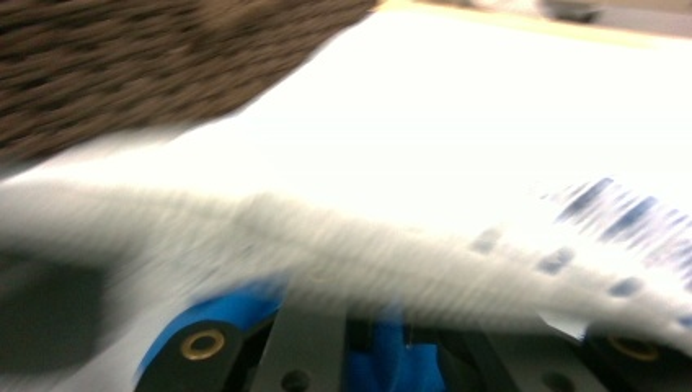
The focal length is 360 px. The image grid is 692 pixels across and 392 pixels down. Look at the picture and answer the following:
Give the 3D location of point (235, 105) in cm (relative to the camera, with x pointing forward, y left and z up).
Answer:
(23.4, 7.2, 6.0)

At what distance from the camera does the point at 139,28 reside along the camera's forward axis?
0.161 metres

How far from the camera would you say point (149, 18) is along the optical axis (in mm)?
163

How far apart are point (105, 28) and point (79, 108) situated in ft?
0.117

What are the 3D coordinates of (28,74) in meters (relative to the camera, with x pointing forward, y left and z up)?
(0.133, 0.119, 0.046)

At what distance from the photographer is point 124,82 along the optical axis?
0.165 m

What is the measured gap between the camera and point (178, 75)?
0.189 meters

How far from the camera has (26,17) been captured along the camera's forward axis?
12.4cm

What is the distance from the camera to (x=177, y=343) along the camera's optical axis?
0.060 metres

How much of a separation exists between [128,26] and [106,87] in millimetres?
28

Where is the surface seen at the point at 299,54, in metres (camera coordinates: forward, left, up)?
(0.274, 0.036, 0.109)

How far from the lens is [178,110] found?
0.197 meters

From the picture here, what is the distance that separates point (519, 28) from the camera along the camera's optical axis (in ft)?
1.073

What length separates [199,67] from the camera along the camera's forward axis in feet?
0.657

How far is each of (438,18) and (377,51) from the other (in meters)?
0.094

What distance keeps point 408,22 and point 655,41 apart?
0.212 m

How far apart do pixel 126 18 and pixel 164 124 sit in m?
0.054

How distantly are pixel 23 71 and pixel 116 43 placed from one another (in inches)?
1.45
